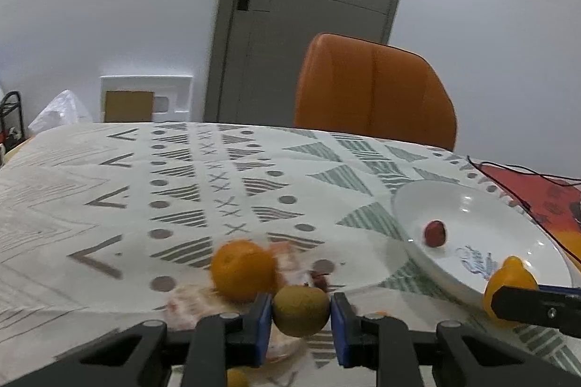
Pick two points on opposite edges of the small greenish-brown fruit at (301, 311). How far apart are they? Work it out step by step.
True span ≈ 2.0 cm
Edges: (301, 286), (301, 337)
Span in pixels = 337 − 286 = 51 px
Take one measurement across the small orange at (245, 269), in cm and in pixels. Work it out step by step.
True span ≈ 4.2 cm
Edges: (213, 282), (274, 258)
Span in pixels = √((274 − 213)² + (282 − 258)²) = 66 px
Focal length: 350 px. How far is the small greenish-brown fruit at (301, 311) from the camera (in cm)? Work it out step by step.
Depth = focal length × true span / span in pixels = 350 × 2.0 / 51 = 13.7 cm
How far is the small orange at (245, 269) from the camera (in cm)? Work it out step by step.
Depth = focal length × true span / span in pixels = 350 × 4.2 / 66 = 22.3 cm
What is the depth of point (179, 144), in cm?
41.3
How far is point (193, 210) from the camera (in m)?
0.296
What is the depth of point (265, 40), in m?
1.487
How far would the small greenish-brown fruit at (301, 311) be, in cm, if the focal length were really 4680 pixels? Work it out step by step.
Depth = focal length × true span / span in pixels = 4680 × 2.0 / 51 = 183.5 cm
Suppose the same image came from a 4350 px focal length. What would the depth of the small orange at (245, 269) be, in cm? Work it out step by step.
Depth = focal length × true span / span in pixels = 4350 × 4.2 / 66 = 276.8 cm
